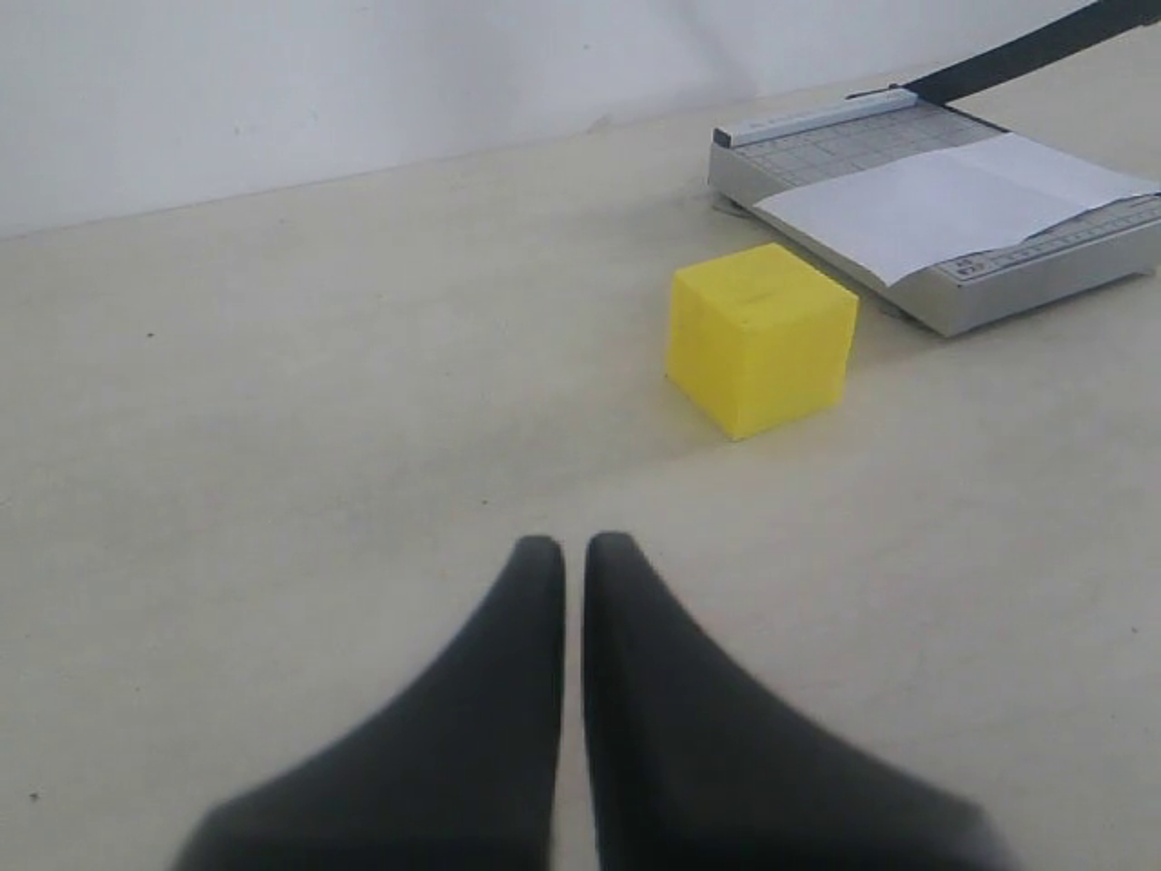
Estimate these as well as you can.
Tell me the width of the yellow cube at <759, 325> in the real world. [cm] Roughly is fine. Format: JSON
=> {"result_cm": 8}
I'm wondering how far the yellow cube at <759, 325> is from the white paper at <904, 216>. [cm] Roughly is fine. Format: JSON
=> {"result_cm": 18}
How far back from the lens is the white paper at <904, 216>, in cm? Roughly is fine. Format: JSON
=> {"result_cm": 50}
